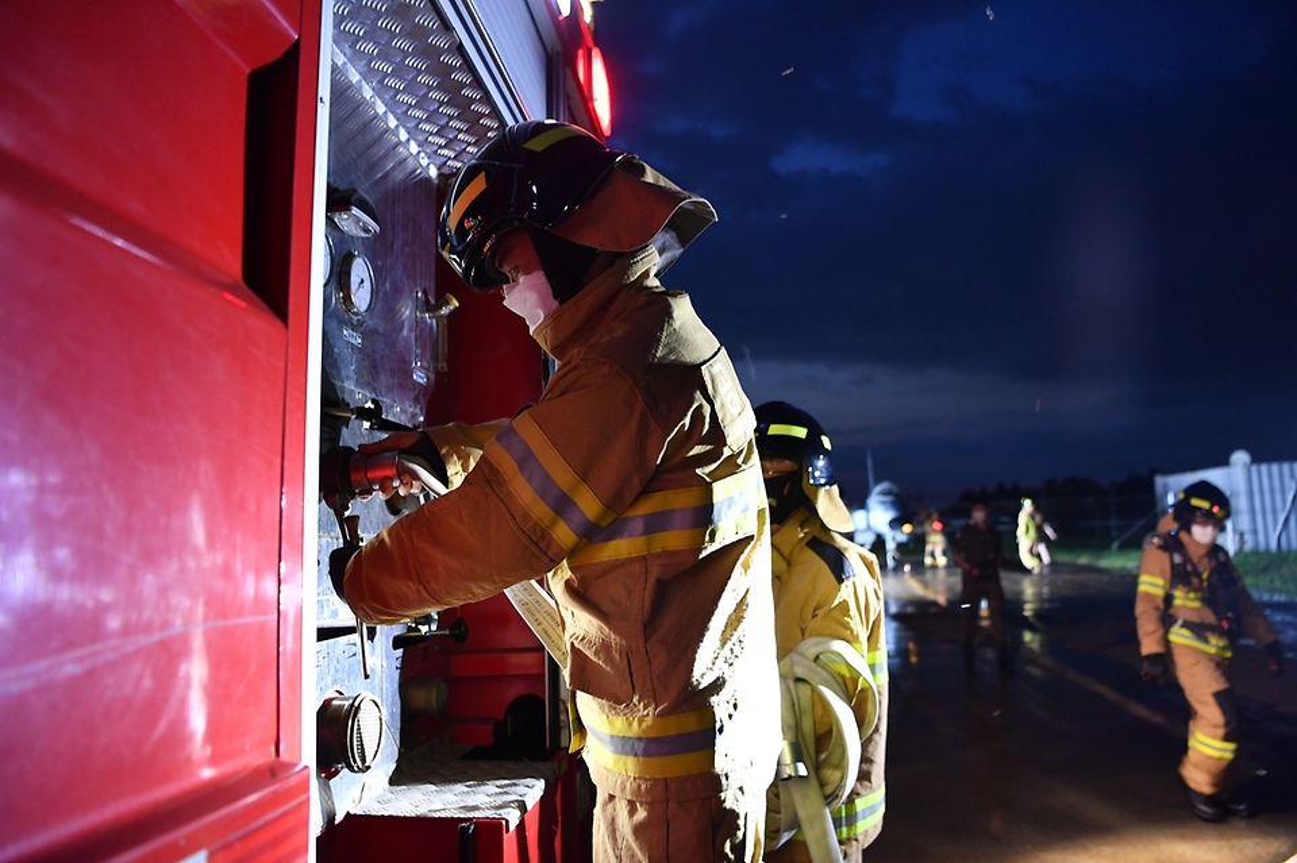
1. Of the two, the black firefighter helmet at <557, 193> and the spot at <564, 473>, which one is farther back?
(a) the spot at <564, 473>
(b) the black firefighter helmet at <557, 193>
b
2. Which is closer: the distant figure in yellow gear at <1200, 639>, the spot at <542, 266>?
(a) the distant figure in yellow gear at <1200, 639>
(b) the spot at <542, 266>
b
3. Of the turnout pants at <1207, 719> and the spot at <651, 661>, which has the smaller depth?
(a) the spot at <651, 661>
(b) the turnout pants at <1207, 719>
a
4. Guess how far the spot at <181, 621> is from the lens.
(a) 3.3ft
(b) 2.1ft
(c) 0.8ft
(d) 1.3ft
a
5. What distance separates the distant figure in yellow gear at <1200, 639> from the turnout pants at <1207, 719>?
(a) 1.3ft
(b) 0.7ft
a
6. Can you estimate how far the spot at <181, 621> is from the black firefighter helmet at <557, 193>?
(a) 3.0ft
(b) 1.6ft
(c) 5.8ft
(d) 11.3ft
a
